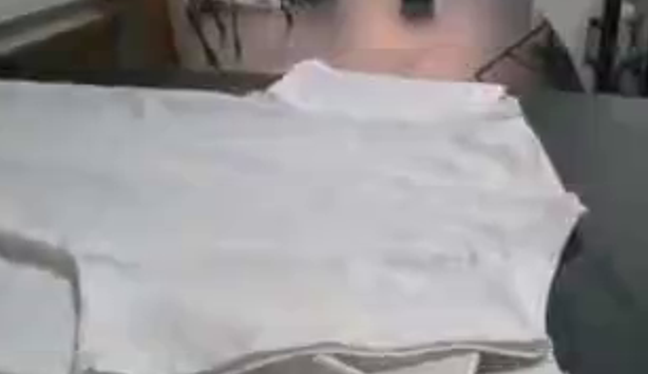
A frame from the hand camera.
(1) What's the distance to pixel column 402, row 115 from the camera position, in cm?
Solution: Pixel column 402, row 115 sits about 53.1 centimetres away.
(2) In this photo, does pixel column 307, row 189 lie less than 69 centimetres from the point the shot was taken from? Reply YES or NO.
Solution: YES
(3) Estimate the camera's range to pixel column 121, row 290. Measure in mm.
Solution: It's 318 millimetres away.
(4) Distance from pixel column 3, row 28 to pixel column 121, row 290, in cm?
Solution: roughly 78.4 centimetres
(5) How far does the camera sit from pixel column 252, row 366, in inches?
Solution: It's about 10.0 inches away.
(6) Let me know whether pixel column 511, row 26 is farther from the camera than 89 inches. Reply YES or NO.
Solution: YES
